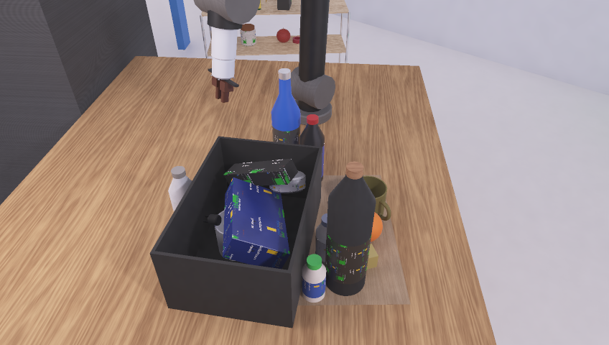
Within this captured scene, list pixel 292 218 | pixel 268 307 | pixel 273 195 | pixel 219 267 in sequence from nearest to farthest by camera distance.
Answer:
pixel 219 267, pixel 268 307, pixel 273 195, pixel 292 218

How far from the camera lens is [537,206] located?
2249mm

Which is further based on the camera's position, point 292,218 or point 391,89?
point 391,89

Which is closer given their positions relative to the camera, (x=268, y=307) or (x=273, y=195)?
(x=268, y=307)

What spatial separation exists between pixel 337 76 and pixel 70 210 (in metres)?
1.044

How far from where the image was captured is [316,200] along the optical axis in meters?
1.040

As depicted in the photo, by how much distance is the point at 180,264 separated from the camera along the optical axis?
79.3 cm

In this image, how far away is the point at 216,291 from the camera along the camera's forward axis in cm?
82.7

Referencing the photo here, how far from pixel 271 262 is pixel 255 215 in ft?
0.349

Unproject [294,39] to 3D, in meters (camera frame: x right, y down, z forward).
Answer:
(-0.056, -0.712, 2.336)

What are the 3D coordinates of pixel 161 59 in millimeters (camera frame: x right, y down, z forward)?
(-597, -472, 1822)

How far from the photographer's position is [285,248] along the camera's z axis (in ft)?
2.786

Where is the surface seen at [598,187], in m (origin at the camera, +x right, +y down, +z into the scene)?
(1.590, 0.083, 2.363)

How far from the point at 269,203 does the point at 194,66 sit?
3.345ft

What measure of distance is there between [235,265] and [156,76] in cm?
116.7

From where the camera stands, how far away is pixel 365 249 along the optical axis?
0.842 metres

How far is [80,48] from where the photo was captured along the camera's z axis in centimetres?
151.5

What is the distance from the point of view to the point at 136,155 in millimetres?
1301

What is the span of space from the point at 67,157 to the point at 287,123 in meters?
0.689

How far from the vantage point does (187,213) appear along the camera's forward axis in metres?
0.926

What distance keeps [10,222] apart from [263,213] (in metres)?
0.668

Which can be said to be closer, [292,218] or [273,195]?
[273,195]

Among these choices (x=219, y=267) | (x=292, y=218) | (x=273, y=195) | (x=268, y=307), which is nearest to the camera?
(x=219, y=267)
